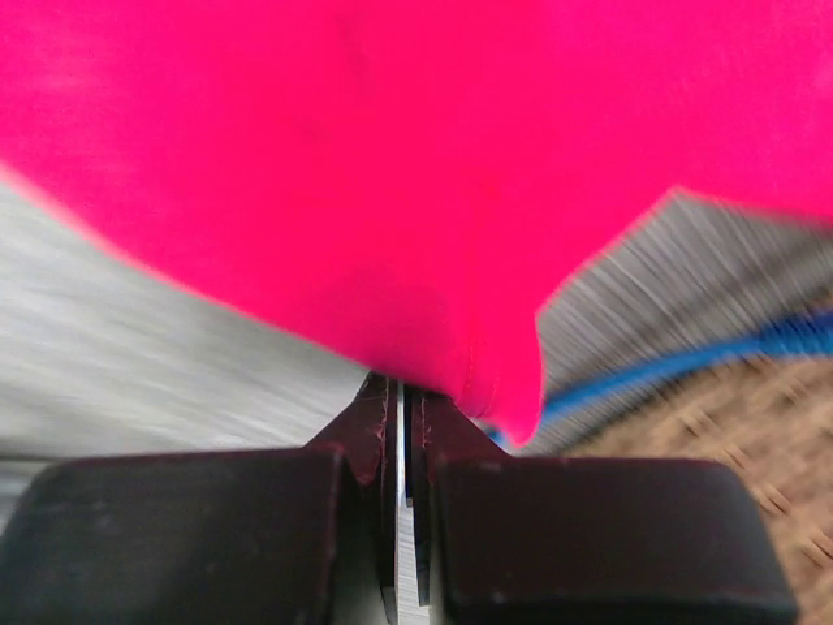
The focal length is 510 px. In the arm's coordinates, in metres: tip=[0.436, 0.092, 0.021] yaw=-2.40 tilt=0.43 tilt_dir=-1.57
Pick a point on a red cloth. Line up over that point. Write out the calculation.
Red cloth: at (380, 176)
Where the gripper would land: (405, 365)
Error right in the picture ~ -0.006 m
Error up in the picture ~ 0.058 m
Picture right, in the arm's axes = (cos(yaw), sin(yaw)) = (cos(-2.40), sin(-2.40)) = (-0.737, -0.675)
Picture up, in the arm's axes = (-sin(yaw), cos(yaw)) = (0.675, -0.737)
Move = error right * picture right + error up * picture up = -0.006 * (-0.737, -0.675) + 0.058 * (0.675, -0.737) = (0.044, -0.039) m
New position = tip + move = (0.436, 0.092) + (0.044, -0.039) = (0.480, 0.053) m
Distance to move = sqrt(0.044**2 + (-0.039)**2) = 0.059 m
Lined up already (within 0.02 m)? 0.059 >= 0.02, so no
